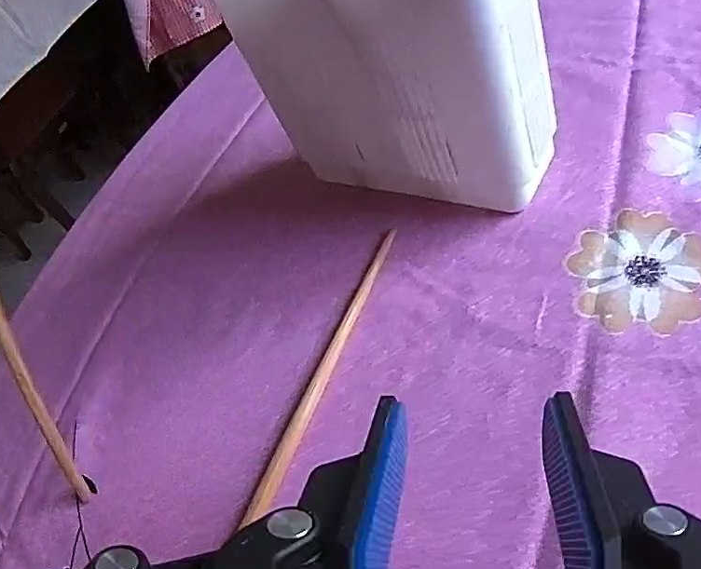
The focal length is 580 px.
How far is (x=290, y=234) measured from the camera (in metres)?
0.315

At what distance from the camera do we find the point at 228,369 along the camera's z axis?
0.273 metres

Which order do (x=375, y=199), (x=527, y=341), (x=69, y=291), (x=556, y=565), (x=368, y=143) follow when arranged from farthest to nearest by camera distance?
(x=69, y=291)
(x=375, y=199)
(x=368, y=143)
(x=527, y=341)
(x=556, y=565)

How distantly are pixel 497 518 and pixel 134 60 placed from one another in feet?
7.690

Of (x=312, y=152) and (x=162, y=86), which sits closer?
(x=312, y=152)

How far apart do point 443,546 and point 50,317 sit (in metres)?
0.311

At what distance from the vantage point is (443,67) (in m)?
0.206

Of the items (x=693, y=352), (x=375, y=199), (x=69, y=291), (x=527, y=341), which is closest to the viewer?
(x=693, y=352)

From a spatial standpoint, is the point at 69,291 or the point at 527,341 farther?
the point at 69,291

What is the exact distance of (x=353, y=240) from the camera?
293 millimetres

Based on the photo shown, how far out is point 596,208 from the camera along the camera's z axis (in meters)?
0.246

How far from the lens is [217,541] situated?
0.220 metres

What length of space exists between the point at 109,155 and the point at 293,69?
223.0 cm

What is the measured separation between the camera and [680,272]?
0.209 meters

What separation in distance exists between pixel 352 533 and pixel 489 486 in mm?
126

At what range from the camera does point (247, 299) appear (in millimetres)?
297

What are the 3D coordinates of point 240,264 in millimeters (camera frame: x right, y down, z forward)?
(-61, -11, 315)

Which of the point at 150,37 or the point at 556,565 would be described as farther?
the point at 150,37

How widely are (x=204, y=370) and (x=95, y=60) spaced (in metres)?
2.003

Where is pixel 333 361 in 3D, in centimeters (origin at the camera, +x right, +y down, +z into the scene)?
(-0.8, 3.4, 25.1)

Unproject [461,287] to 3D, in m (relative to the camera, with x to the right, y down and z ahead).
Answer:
(0.049, 0.001, 0.249)

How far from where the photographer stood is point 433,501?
19.6cm

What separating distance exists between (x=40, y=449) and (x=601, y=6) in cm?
47.1
